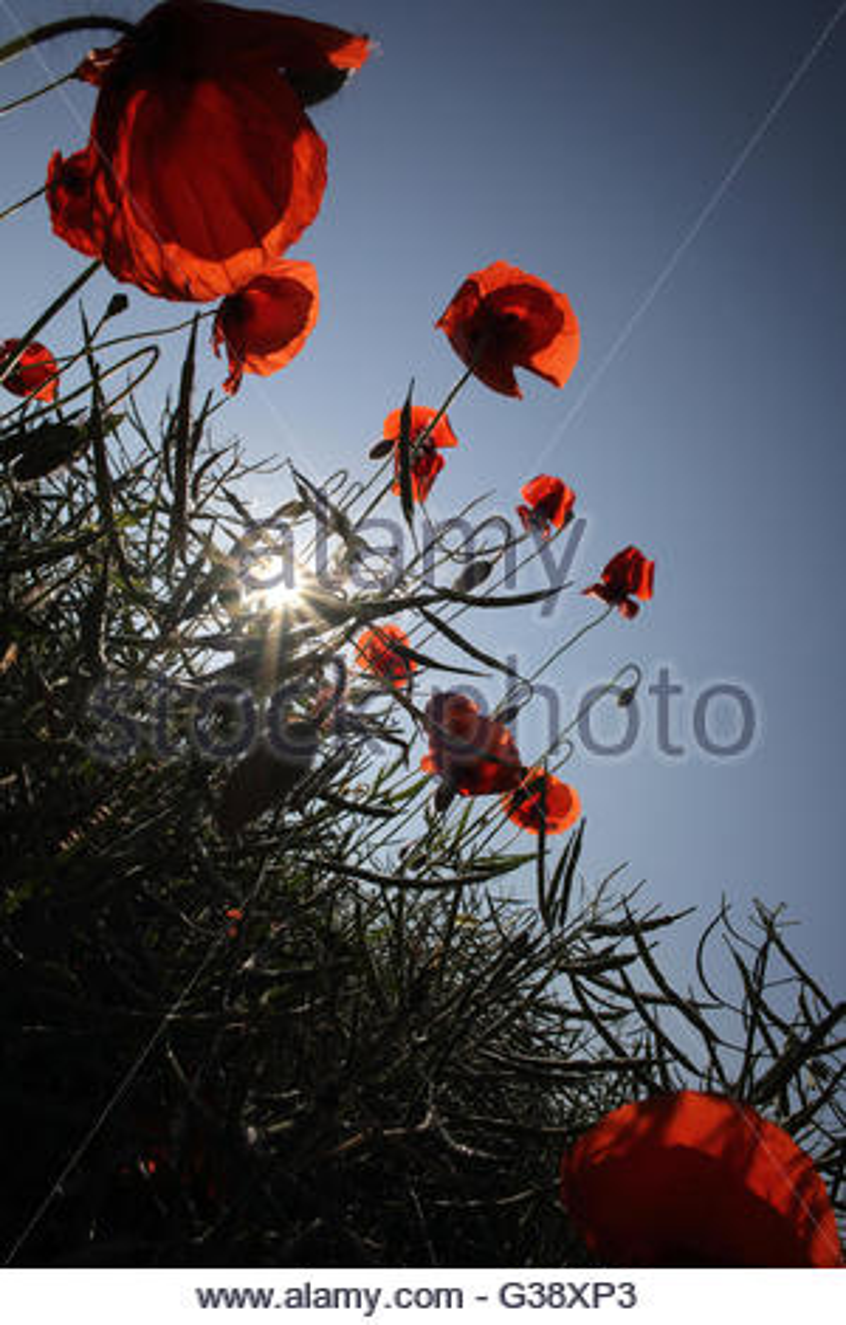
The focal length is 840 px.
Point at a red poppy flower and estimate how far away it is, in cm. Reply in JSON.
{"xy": [511, 328], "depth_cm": 43.1}
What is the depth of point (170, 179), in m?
0.199
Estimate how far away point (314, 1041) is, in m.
0.247
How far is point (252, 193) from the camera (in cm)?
20.2
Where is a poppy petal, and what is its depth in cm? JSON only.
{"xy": [204, 181], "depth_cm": 20.2}
